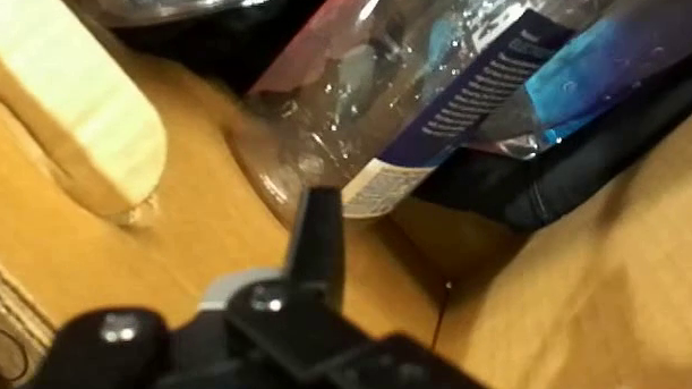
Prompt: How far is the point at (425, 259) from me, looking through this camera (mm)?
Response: 441

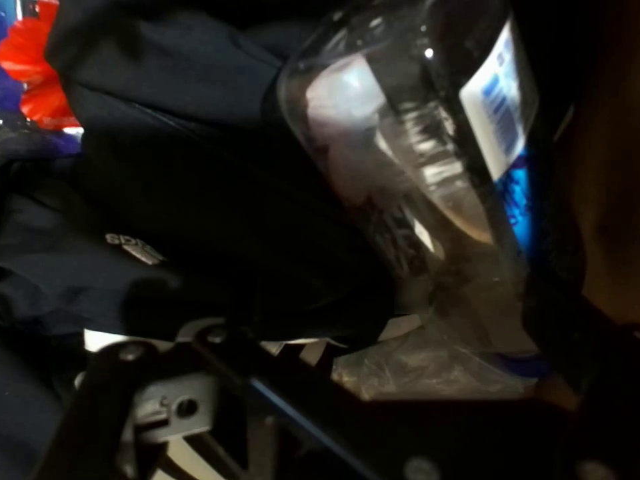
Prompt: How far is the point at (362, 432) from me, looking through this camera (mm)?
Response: 78

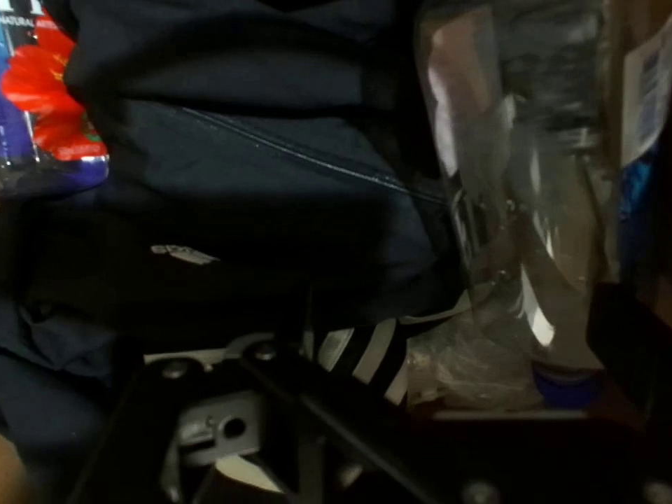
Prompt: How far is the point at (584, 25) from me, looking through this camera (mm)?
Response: 128

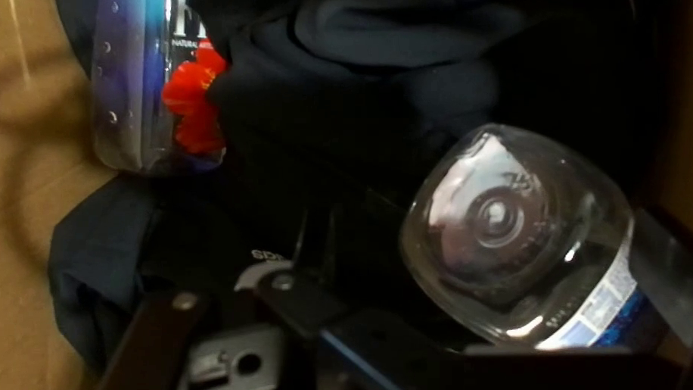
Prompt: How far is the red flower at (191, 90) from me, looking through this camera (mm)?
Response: 295

